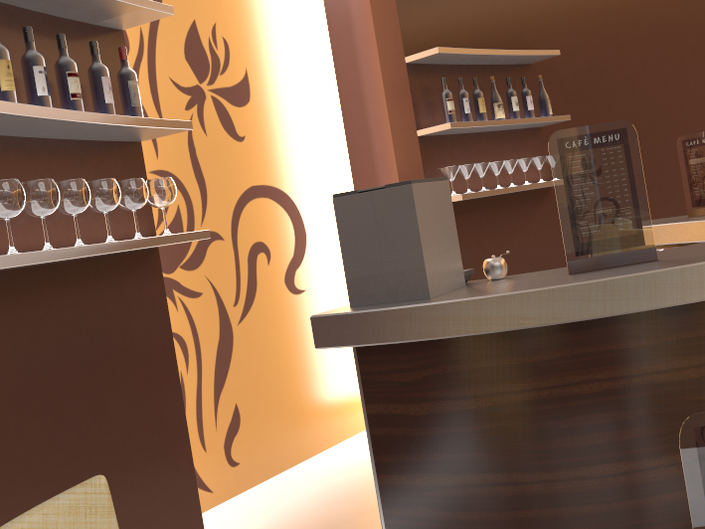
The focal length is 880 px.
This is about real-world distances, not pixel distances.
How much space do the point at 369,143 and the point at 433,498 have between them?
4.17 m

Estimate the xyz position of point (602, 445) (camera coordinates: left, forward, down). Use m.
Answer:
(-0.66, 2.36, 0.48)

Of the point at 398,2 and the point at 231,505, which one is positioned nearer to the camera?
the point at 231,505

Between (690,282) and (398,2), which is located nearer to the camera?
(690,282)

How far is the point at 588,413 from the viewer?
2358 millimetres

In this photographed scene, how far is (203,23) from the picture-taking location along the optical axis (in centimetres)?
495

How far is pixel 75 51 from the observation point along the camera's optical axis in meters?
3.17

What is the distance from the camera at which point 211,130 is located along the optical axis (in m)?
4.92

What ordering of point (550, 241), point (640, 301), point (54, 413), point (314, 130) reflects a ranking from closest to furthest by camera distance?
point (640, 301) < point (54, 413) < point (314, 130) < point (550, 241)

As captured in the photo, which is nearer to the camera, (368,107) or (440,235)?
(440,235)

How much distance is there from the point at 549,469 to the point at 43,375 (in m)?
1.58

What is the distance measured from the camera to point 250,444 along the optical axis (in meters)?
4.92

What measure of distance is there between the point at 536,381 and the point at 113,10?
78.1 inches

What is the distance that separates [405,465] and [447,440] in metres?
0.16

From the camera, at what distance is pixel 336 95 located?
594 cm

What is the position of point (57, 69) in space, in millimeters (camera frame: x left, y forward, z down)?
(978, 2894, -647)

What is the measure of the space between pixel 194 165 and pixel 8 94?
2195 millimetres

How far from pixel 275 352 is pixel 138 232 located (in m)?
2.11

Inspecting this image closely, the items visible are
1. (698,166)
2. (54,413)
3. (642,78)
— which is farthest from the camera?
(642,78)

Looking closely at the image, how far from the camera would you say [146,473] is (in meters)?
3.26

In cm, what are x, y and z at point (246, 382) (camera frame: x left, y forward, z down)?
(59, 494, 65)

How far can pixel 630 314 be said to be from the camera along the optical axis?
7.67 feet

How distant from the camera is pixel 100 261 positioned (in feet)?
10.4
